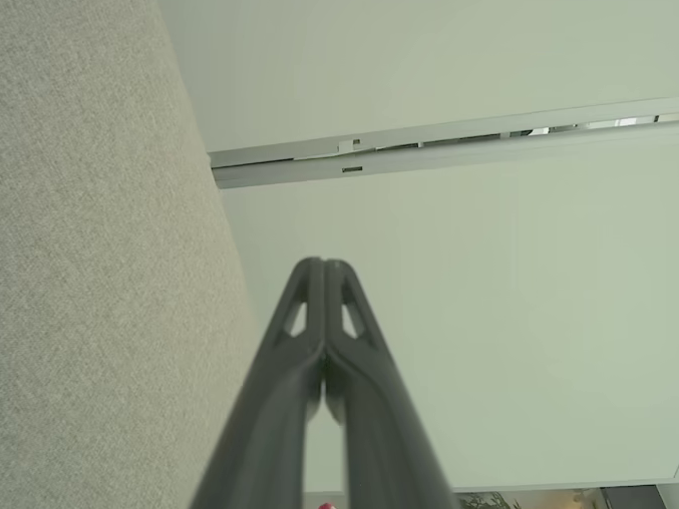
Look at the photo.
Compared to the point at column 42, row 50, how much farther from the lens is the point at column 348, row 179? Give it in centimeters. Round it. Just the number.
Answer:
64
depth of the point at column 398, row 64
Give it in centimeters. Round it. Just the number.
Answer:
74
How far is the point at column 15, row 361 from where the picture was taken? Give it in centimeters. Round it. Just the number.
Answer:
19
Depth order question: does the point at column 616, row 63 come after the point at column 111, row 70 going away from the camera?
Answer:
Yes.
